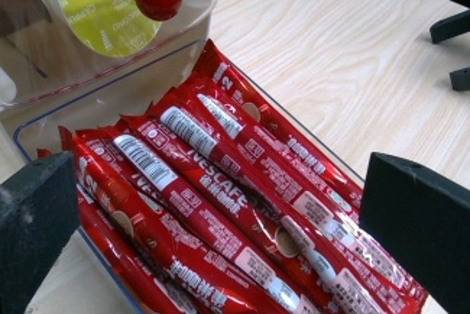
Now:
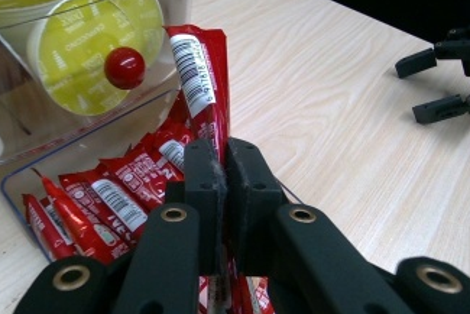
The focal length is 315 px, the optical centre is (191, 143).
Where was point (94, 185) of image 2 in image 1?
[117, 141]
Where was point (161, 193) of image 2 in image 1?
[189, 150]
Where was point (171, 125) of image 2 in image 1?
[197, 79]
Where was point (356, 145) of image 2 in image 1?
[388, 112]
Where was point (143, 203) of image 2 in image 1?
[170, 161]
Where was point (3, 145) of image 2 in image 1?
[16, 88]
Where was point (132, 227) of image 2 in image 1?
[160, 186]
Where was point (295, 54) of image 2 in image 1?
[321, 16]
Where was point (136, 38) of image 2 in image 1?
out of view
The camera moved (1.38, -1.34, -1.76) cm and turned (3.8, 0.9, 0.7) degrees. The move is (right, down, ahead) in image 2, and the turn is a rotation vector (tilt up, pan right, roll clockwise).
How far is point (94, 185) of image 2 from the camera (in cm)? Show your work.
Same point in image 1: (117, 141)
Lens distortion: small
With the camera's turn undone = (117, 141) rotated by (-3.8, -0.9, -0.7) degrees = (112, 163)
Disparity in y = 163 − 185 = -22 px
Pixels from centre = 163 − 143 = 20 px
Depth = (focal length × move down − pixels from centre × move ahead) ÷ disparity = (315 × (-1.34) − 20 × (-1.76)) ÷ (-22) = (-422.1 − (-35.2)) ÷ (-22) = -386.9 ÷ (-22) = 17.6 cm
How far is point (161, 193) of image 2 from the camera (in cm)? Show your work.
Same point in image 1: (189, 150)
Lens distortion: small
With the camera's turn undone = (189, 150) rotated by (-3.8, -0.9, -0.7) degrees = (184, 171)
Disparity in x = 184 − 161 = 23 px
Pixels from centre = 184 − 191 = -7 px
Depth = (focal length × move right − pixels from centre × move ahead) ÷ disparity = (315 × 1.38 − (-7) × (-1.76)) ÷ 23 = (434.7 − 12.32) ÷ 23 = 422.38 ÷ 23 = 18.4 cm
